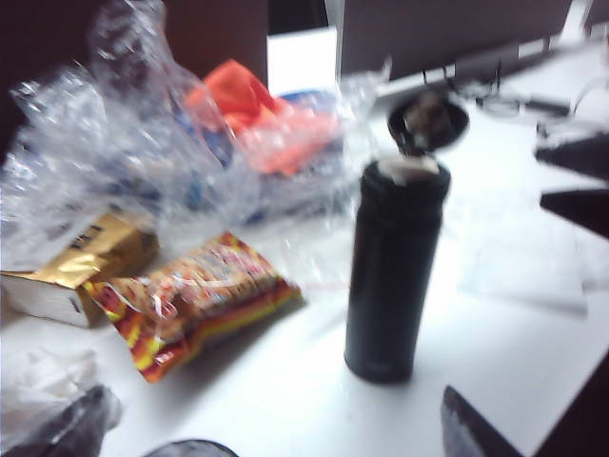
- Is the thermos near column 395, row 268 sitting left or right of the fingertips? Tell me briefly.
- Right.
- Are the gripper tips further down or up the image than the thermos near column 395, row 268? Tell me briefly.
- The gripper tips are further down in the image.
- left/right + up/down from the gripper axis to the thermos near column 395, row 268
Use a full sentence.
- The gripper should go 6.6 centimetres to the right and 9.4 centimetres down.
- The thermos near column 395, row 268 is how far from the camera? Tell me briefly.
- Somewhere near 30.8 centimetres.
